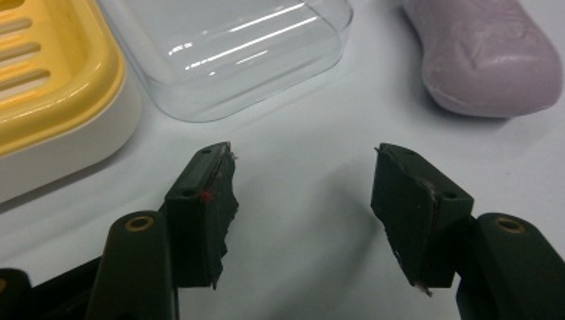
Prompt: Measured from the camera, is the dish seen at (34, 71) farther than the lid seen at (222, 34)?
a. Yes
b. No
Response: b

